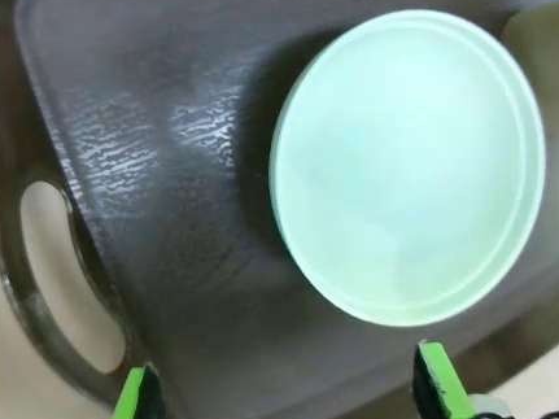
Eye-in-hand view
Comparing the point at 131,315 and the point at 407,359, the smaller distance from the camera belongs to the point at 131,315.
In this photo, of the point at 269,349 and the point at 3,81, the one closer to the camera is the point at 3,81.
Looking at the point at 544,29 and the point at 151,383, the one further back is the point at 544,29.
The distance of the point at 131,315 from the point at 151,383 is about 76 mm.
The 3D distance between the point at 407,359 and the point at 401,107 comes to 142 mm.
